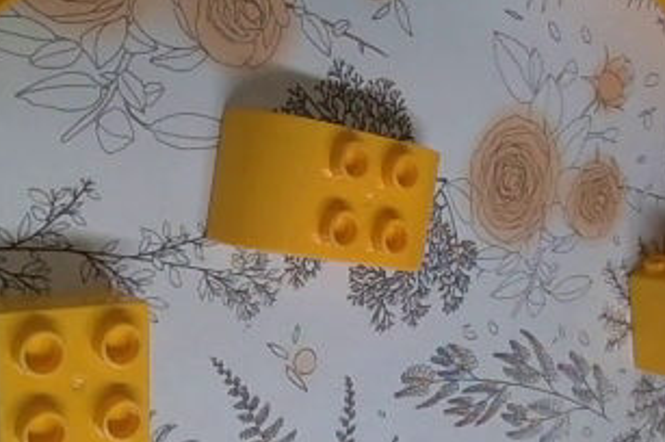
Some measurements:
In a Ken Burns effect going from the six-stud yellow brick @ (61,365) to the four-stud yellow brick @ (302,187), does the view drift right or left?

right

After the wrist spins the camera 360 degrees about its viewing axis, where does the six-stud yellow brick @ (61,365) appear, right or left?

left

